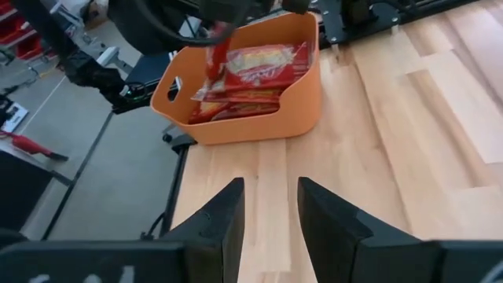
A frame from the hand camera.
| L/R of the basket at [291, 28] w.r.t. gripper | right |
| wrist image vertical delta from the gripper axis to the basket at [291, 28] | 9 cm up |
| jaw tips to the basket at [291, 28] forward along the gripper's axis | 37 cm |
